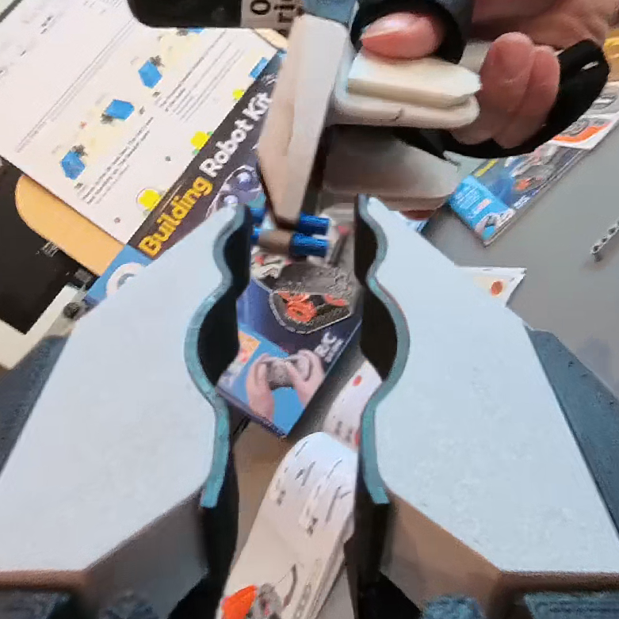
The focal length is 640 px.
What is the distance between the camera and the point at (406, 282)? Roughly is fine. 11 cm
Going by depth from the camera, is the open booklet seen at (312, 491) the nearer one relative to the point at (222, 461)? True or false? false
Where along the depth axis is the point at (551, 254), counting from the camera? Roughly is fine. 48 cm
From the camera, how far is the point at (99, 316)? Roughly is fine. 10 cm
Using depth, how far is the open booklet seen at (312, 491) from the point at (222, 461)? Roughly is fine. 44 cm
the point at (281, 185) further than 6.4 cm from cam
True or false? true
